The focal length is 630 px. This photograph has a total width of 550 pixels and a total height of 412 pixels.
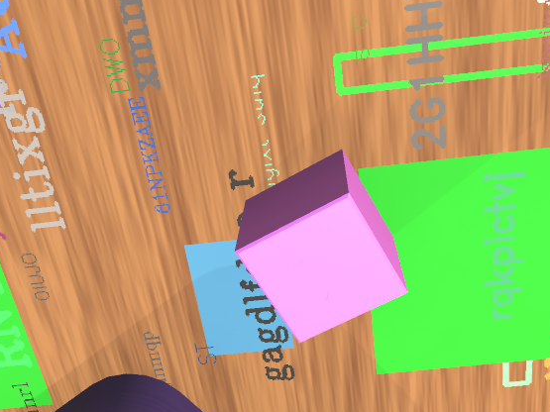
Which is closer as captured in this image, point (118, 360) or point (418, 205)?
point (418, 205)

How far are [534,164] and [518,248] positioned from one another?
0.03 m

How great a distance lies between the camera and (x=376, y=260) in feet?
0.65

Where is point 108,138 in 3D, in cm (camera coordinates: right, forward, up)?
(-5.9, 22.8, 2.4)

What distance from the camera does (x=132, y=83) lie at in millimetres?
220

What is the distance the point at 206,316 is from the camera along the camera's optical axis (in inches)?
10.20

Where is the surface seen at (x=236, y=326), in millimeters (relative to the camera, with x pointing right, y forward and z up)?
(-16, 261, -50)

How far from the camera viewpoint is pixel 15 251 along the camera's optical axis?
25.0 centimetres

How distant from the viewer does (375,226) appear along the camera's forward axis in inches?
8.14

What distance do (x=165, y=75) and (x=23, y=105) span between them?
5.2cm

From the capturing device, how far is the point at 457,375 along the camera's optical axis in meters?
0.27

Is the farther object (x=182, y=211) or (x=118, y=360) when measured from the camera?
(x=118, y=360)

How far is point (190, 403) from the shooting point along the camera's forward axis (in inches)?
10.92

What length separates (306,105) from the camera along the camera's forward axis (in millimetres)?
220

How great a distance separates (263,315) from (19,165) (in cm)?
10.9

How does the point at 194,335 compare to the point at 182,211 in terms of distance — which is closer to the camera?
the point at 182,211

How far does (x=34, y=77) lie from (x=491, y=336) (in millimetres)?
202
